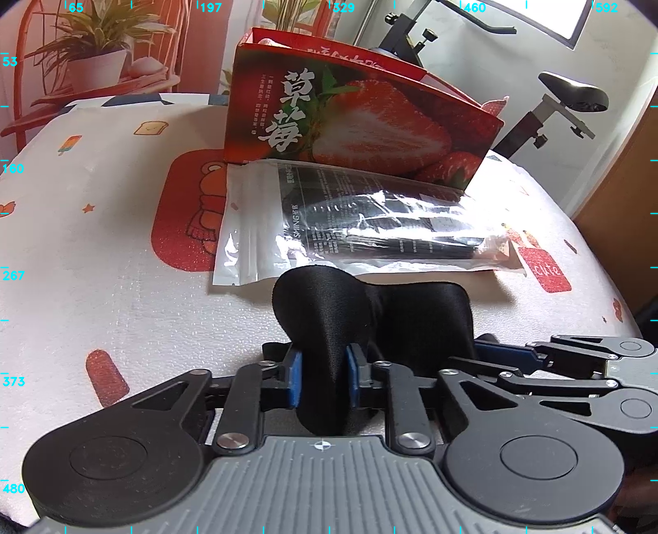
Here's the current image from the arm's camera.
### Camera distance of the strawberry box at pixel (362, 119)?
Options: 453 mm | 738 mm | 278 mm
278 mm

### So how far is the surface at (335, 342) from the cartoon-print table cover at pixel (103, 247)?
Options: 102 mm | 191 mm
191 mm

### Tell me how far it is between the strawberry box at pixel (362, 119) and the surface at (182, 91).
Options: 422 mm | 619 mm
619 mm

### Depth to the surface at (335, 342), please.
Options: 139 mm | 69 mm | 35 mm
139 mm

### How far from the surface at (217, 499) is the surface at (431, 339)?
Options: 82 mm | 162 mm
162 mm

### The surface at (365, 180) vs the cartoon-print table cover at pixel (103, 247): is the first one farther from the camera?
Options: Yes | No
Yes

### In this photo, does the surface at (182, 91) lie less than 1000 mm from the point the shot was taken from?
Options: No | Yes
Yes

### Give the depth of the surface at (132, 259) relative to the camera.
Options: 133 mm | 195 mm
195 mm

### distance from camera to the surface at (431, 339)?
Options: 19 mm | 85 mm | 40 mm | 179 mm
179 mm

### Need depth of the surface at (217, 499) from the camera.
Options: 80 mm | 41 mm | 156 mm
41 mm

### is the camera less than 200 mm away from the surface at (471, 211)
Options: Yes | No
No

